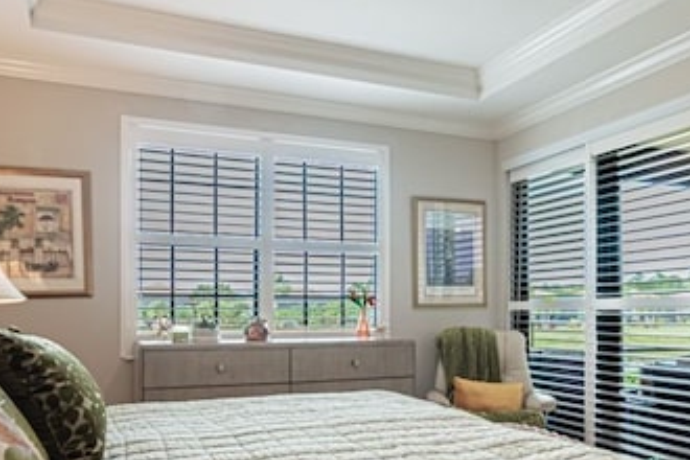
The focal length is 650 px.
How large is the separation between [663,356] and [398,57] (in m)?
2.31

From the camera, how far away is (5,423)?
116cm

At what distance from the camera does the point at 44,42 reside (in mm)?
3541

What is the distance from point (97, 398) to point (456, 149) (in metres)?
3.77

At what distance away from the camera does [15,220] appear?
3.71 meters

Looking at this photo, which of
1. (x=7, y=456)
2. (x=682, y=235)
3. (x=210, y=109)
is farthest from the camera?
(x=210, y=109)

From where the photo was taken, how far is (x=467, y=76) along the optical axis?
431 centimetres

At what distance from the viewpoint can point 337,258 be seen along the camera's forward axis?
14.8 ft

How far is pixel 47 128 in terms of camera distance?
3.84 m

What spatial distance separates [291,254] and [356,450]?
2.78 metres

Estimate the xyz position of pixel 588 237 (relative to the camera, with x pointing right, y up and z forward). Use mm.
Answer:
(1510, -54, 4000)

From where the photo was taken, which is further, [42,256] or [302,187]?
[302,187]

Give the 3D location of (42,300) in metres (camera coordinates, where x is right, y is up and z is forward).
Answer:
(-1.70, -0.41, 3.71)

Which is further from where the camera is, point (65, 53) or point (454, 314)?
point (454, 314)

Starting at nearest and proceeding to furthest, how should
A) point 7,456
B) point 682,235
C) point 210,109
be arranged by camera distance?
point 7,456 → point 682,235 → point 210,109

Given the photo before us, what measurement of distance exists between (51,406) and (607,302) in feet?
10.8

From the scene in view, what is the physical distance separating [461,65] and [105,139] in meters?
2.21

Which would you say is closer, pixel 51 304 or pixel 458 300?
pixel 51 304

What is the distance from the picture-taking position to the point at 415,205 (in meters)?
4.68

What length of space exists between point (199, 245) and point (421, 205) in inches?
62.3

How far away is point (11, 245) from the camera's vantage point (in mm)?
3689

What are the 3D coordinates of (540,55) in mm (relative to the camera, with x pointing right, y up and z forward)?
(1116, 975, 3814)

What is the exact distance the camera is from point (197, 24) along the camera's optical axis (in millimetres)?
3649
